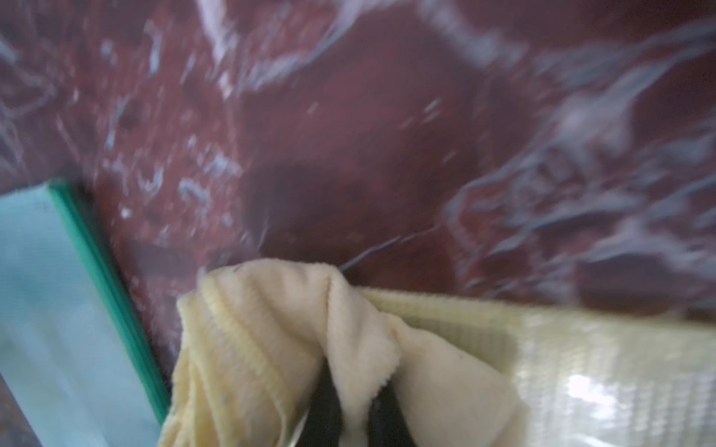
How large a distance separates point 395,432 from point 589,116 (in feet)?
0.298

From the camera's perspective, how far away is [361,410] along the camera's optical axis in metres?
0.068

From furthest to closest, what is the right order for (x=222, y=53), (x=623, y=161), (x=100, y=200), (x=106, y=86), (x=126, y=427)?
(x=126, y=427), (x=100, y=200), (x=106, y=86), (x=222, y=53), (x=623, y=161)

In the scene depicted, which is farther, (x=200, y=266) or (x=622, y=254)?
(x=200, y=266)

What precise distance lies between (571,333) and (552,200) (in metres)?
0.041

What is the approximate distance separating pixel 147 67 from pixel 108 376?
0.207 meters

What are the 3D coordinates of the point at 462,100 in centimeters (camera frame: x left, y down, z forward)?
(-3.3, -3.3, 7.4)

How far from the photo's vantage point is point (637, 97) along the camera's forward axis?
0.207ft

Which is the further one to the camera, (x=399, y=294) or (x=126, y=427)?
(x=126, y=427)

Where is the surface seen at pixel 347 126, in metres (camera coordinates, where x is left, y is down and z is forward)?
(0.002, -0.030, 0.087)

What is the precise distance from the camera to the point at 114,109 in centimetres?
11.7

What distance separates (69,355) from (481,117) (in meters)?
0.310

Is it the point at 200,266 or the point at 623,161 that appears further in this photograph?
the point at 200,266

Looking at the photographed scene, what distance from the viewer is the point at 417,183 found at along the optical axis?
8.4 centimetres

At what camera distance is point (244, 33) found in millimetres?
89

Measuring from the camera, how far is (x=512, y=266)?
82mm

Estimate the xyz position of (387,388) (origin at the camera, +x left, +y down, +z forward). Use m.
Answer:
(-0.010, 0.046, 0.074)

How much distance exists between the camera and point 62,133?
0.433 feet

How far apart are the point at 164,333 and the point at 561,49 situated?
0.707ft

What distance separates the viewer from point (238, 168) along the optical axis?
104mm

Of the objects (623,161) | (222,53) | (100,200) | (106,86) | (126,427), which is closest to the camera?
(623,161)

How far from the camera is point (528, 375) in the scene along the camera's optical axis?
0.086m

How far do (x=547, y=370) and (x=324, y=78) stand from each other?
0.118m
